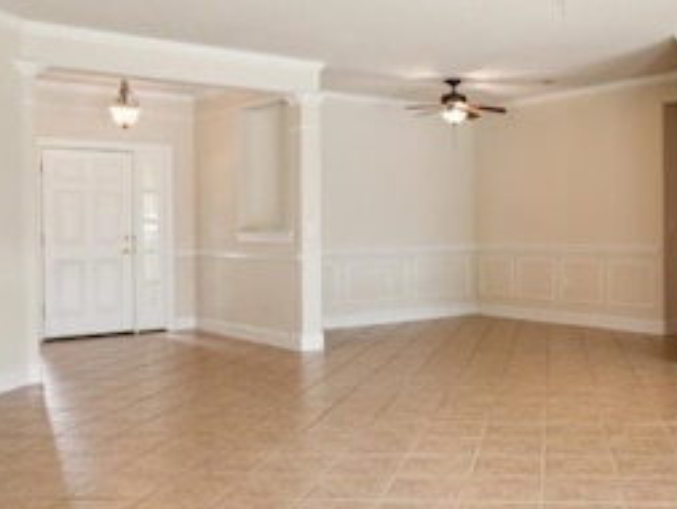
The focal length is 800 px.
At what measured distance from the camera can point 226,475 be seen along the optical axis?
408cm

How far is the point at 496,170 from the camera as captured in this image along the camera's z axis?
32.4ft

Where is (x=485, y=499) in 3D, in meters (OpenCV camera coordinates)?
(0.66, 1.08, 3.47)

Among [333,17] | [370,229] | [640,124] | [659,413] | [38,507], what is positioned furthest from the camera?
[370,229]

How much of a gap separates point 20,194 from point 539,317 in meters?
5.60

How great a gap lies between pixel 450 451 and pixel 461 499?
0.75 meters

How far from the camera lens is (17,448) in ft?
15.8

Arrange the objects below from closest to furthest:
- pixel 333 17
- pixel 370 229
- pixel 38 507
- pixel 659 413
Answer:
pixel 38 507 → pixel 659 413 → pixel 333 17 → pixel 370 229

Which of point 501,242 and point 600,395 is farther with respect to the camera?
point 501,242

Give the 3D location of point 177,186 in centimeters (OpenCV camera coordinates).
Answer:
(-175, -79, 983)

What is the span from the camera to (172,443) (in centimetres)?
475

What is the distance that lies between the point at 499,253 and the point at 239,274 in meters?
3.17

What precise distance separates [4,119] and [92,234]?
10.2 ft

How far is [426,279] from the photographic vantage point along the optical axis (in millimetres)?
10005

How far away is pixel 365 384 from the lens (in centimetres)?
615

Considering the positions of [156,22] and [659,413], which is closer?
[659,413]

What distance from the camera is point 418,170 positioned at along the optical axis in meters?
9.91

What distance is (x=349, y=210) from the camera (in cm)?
957

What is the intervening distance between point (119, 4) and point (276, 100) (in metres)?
2.66

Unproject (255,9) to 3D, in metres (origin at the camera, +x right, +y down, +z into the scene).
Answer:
(-0.53, -1.72, 5.87)

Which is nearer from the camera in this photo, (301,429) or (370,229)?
(301,429)

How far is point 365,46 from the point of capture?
6911mm

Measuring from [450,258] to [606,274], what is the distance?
2.27 metres
